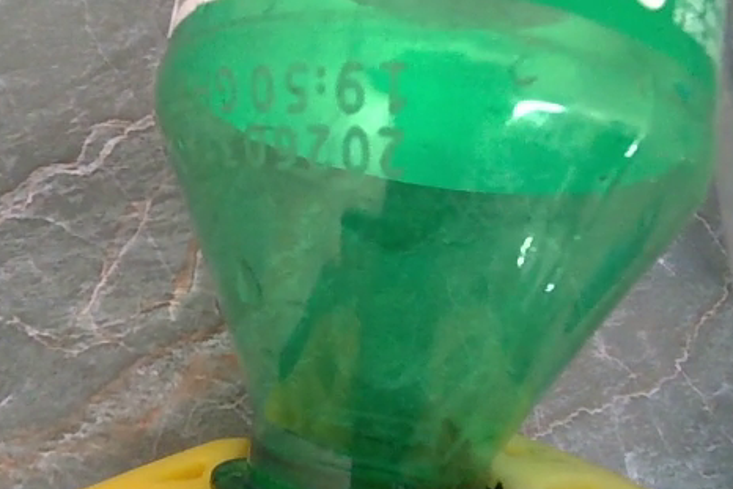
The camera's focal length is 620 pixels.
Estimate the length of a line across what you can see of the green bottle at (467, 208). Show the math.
Actual span ~ 5.1 cm
Edges: (191, 208), (694, 208)
Apparent span = 694 - 191 = 503 px
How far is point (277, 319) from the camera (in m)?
0.06
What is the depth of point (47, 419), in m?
0.09
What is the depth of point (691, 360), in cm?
10.7
